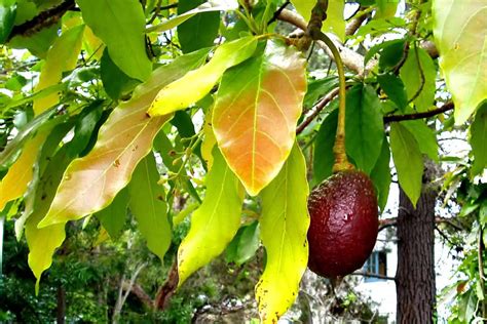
Q1. Estimate the avocado at <342, 224>'s real width, not how big it looks in the image.
1) 13.5 cm 2) 4.0 cm 3) 6.0 cm 4) 9.0 cm
A1. 3

Q2. The fruit stem at <341, 110>, length end to end?
1) 8.3 cm 2) 20.6 cm 3) 5.3 cm 4) 13.0 cm
A2. 4

Q3. Quick question, how long is the avocado at <342, 224>?
1) 2.8 cm 2) 17.9 cm 3) 5.2 cm 4) 9.6 cm
A3. 4

Q4. What does the green leaf at <116, 149> measure lengthwise?
1) 38.5 cm 2) 20.2 cm 3) 73.4 cm
A4. 2

